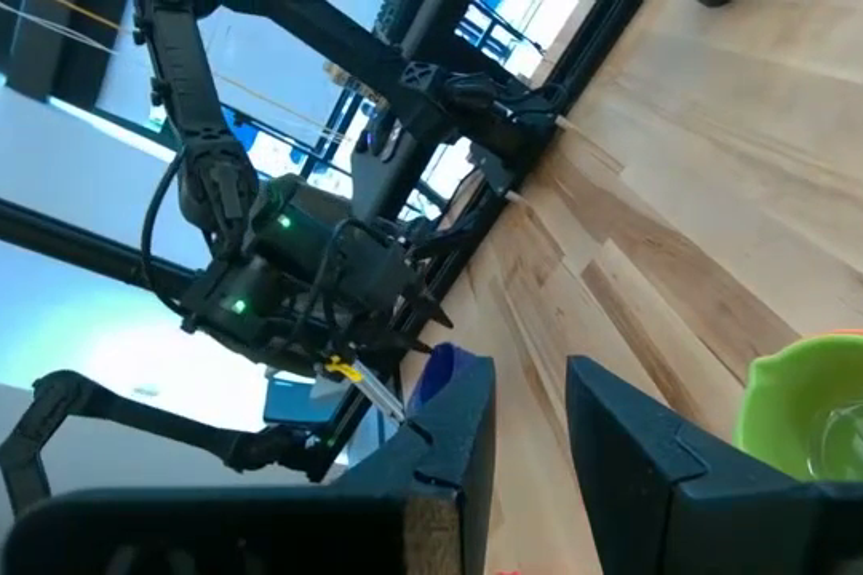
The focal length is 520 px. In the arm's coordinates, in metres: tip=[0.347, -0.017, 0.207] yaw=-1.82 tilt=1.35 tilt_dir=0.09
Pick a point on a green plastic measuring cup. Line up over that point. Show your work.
Green plastic measuring cup: at (844, 419)
Going straight down, the gripper lands: right of the image
Gap right in the image ~ -0.012 m
Gap up in the image ~ 0.069 m
Image right, in the arm's axes = (cos(yaw), sin(yaw)) = (cos(-1.82), sin(-1.82)) = (-0.247, -0.969)
Image up, in the arm's axes = (-sin(yaw), cos(yaw)) = (0.969, -0.247)
Move = gap right * image right + gap up * image up = -0.012 * (-0.247, -0.969) + 0.069 * (0.969, -0.247) = (0.070, -0.005) m
Goal = tip + move = (0.347, -0.017) + (0.070, -0.005) = (0.417, -0.022) m
Distance to move = sqrt(0.070**2 + (-0.005)**2) = 0.070 m
Already lined up (within 0.02 m)? 0.070 >= 0.02, so no
